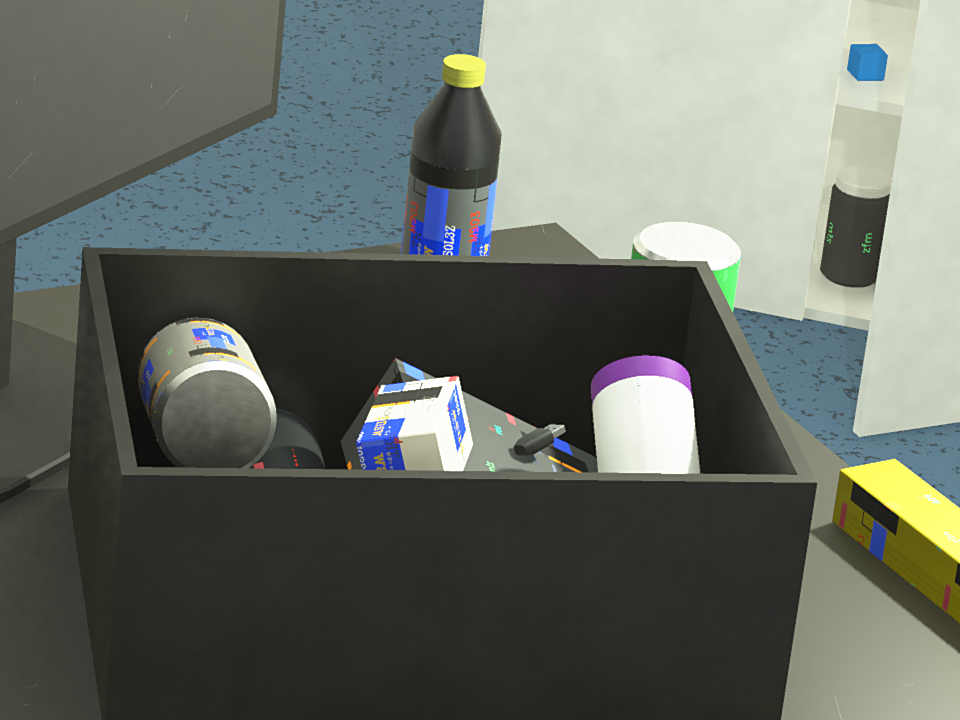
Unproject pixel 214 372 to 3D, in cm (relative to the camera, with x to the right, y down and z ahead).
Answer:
(-15.9, 0.7, 238.9)

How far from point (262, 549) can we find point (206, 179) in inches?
101.31

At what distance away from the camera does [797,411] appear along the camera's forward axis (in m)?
4.386

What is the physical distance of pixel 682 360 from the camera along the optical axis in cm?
257.2

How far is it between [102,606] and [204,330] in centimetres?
22.4

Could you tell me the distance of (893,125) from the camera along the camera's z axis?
4.817 meters

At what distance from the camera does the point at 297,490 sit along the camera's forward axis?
2237 millimetres

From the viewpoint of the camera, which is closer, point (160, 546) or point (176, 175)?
point (160, 546)

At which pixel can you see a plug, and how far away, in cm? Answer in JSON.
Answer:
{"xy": [538, 440], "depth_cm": 244.6}

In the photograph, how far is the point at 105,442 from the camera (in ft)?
7.579

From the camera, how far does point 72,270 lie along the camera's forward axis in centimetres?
452.7

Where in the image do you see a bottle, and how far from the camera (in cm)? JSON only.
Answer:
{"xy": [453, 167], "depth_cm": 281.9}

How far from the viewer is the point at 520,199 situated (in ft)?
15.161

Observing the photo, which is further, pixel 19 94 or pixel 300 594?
pixel 19 94

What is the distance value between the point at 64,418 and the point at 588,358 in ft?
1.146

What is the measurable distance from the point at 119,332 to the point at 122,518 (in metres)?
0.293

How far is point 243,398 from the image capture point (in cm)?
239.6

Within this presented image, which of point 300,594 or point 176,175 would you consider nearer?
point 300,594

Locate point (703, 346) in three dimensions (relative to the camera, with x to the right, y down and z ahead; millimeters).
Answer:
(141, -9, 2521)
